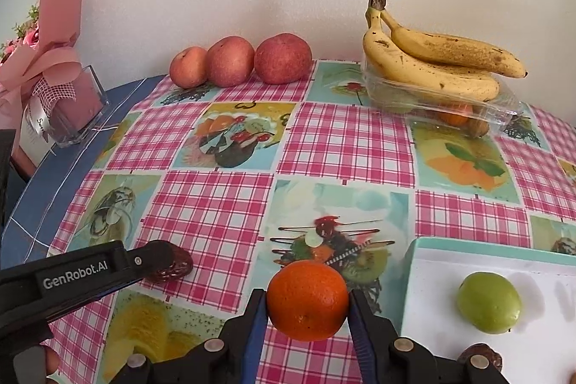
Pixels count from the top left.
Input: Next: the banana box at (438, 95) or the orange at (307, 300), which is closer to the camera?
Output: the orange
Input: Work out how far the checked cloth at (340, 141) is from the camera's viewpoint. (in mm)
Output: 243 millimeters
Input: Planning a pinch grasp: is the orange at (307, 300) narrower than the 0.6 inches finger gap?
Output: no
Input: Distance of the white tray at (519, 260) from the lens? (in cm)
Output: 15.7 centimeters
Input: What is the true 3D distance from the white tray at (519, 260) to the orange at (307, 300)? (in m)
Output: 0.179 meters
